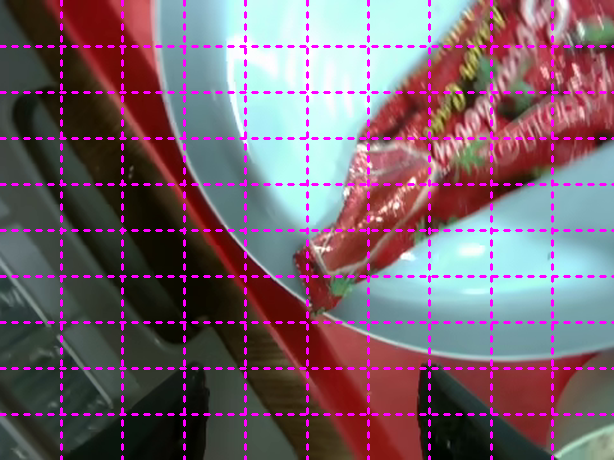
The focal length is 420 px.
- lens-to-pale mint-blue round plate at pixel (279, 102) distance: 0.150 metres.
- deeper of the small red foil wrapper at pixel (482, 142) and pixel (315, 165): Pixel (315, 165).
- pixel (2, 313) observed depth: 0.177 metres.
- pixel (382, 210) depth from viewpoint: 0.136 metres.
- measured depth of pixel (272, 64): 0.146 metres.
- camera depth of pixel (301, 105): 0.149 metres.
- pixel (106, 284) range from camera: 0.208 metres.
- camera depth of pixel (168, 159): 0.177 metres.
